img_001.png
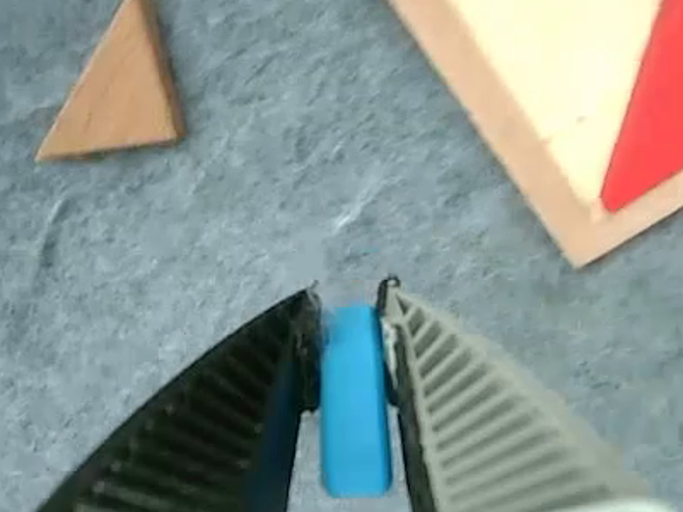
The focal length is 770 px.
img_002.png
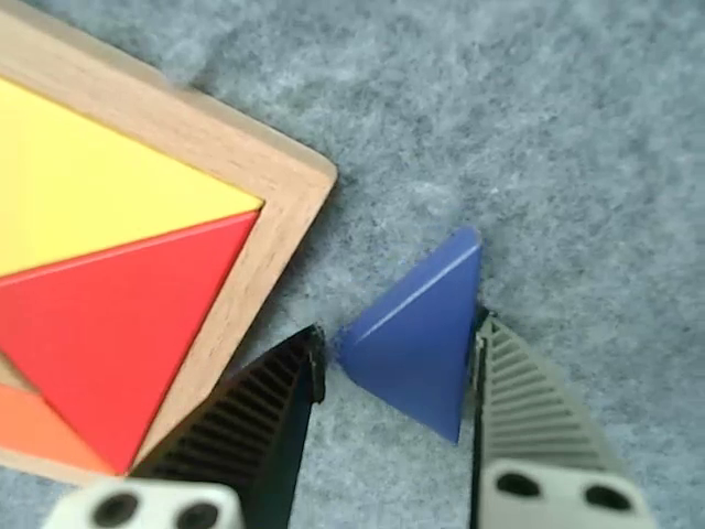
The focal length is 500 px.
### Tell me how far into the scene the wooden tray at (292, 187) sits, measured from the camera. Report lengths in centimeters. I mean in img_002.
9.4 centimetres

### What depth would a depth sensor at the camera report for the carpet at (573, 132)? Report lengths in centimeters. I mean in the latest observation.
9.6 centimetres

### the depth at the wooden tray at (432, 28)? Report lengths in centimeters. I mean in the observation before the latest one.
16.2 centimetres

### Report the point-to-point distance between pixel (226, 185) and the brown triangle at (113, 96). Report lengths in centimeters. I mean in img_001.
3.5 centimetres

